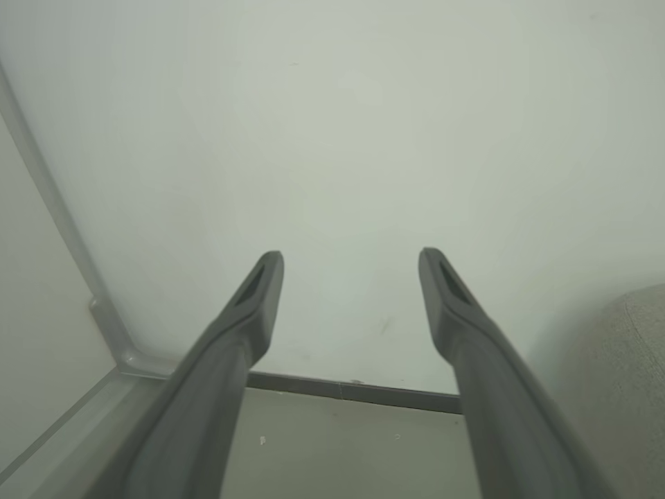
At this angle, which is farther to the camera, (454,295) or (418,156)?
(418,156)

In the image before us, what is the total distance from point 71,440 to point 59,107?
630 mm

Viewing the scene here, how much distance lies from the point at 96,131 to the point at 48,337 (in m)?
0.395

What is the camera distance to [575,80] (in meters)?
0.349

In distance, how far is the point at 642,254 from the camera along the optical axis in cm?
41.1

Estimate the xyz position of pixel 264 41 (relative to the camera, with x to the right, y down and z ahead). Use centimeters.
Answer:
(-8.3, -25.7, 41.8)

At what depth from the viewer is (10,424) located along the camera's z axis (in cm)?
56.2

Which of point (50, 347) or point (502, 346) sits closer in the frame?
point (502, 346)

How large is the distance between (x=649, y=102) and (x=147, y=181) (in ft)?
2.235

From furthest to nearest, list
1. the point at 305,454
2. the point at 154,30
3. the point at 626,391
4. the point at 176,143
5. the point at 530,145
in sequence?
the point at 305,454
the point at 176,143
the point at 154,30
the point at 530,145
the point at 626,391

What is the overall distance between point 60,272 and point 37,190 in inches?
6.20

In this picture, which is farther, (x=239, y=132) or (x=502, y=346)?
(x=239, y=132)

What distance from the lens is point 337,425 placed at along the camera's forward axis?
0.656 meters

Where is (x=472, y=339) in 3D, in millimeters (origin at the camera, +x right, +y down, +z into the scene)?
(32, 20, 77)

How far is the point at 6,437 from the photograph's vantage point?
557mm

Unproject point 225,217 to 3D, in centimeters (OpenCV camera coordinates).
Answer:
(-17.6, -5.2, 56.7)

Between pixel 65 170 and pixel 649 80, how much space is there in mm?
855

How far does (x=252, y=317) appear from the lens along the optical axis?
0.086 m

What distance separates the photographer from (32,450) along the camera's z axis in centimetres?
59.4

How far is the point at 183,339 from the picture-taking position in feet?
2.467

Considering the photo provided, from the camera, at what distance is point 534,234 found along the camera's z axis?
0.439 metres

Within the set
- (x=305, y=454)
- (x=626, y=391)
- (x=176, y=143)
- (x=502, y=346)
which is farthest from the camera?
(x=305, y=454)

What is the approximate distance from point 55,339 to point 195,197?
403mm
